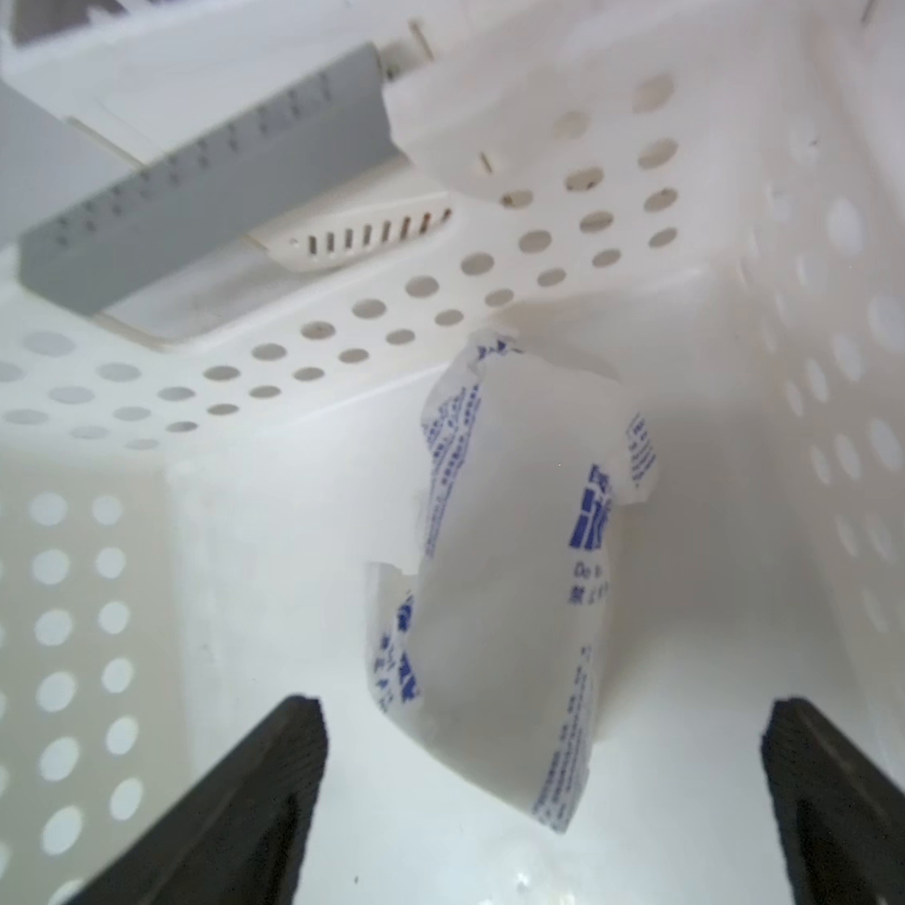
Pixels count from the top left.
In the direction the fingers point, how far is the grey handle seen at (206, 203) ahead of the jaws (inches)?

2 inches

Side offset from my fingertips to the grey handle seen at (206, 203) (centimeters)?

6 centimeters to the left

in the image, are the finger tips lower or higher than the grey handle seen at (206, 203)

lower

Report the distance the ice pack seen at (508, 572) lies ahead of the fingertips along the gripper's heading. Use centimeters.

2 centimeters

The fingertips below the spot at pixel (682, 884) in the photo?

no

